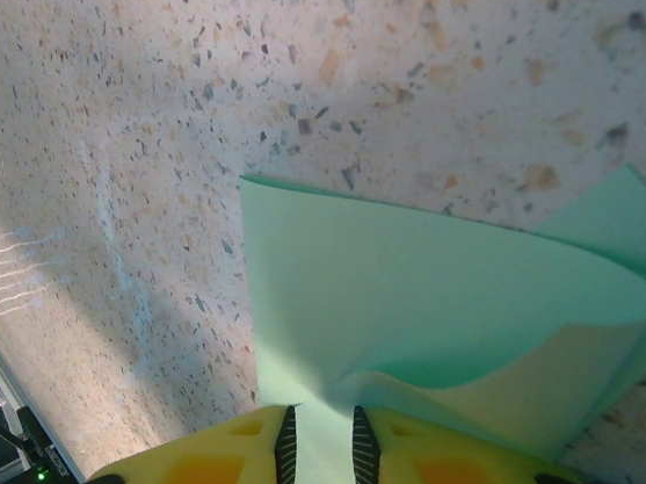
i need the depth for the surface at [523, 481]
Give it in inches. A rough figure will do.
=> It's about 2 inches away.
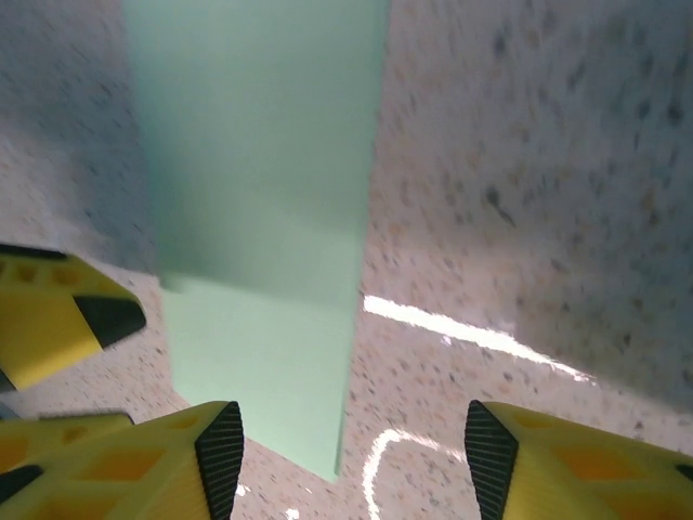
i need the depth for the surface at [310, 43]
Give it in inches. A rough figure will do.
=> It's about 4 inches away.
